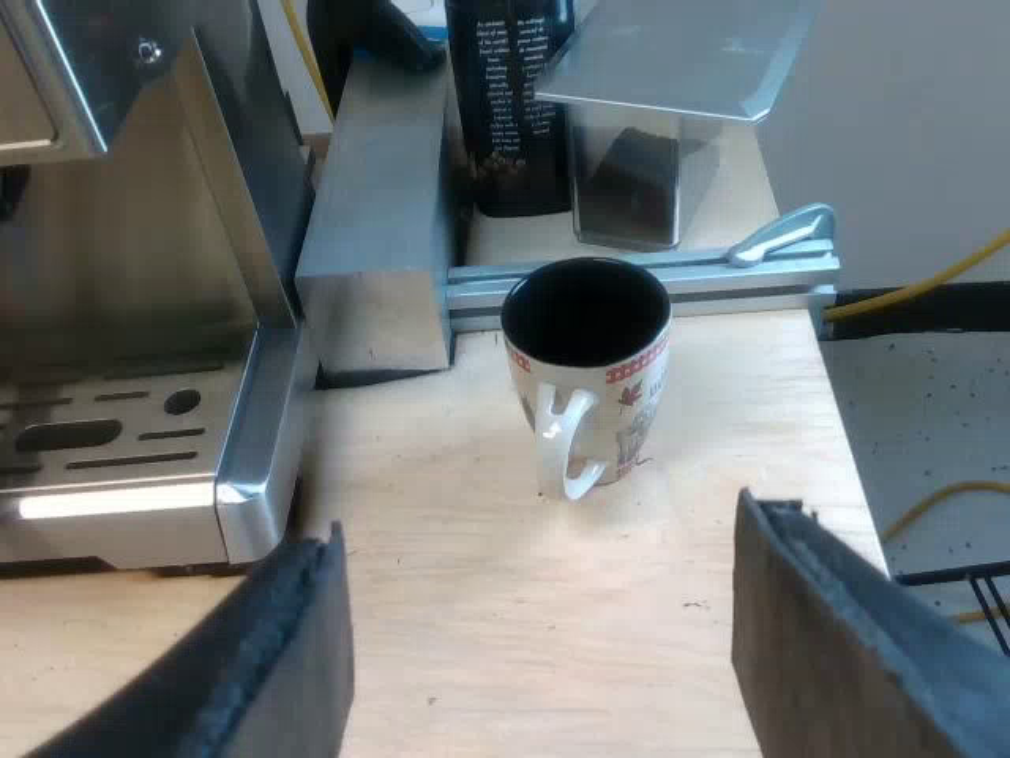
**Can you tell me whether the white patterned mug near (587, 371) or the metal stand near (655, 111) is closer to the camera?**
The white patterned mug, by the look of it.

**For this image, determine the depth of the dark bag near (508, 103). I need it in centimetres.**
Maybe 63.5 centimetres.

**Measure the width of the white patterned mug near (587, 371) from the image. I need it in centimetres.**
About 7.5 centimetres.

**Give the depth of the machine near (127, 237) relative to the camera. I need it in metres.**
Approximately 0.518 metres.

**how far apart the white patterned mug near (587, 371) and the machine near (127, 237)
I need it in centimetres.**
It comes to 26.4 centimetres.

